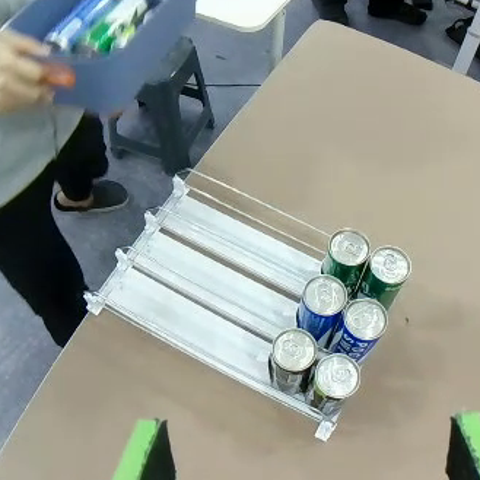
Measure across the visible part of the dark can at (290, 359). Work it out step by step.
Physical span ≈ 4.7 cm
Endpoints: (271, 353), (311, 367)
Span in the image = √((311 − 271)² + (367 − 353)²) = 42 px
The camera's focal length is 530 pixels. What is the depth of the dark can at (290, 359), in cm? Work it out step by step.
Depth = focal length × physical span ÷ span in the image = 530 × 4.7 ÷ 42 = 59.3 cm
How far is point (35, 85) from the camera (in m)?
0.538
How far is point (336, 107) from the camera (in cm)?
93.2
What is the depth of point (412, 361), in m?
0.727
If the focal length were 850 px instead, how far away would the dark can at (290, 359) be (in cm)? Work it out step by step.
Depth = focal length × physical span ÷ span in the image = 850 × 4.7 ÷ 42 = 95.1 cm
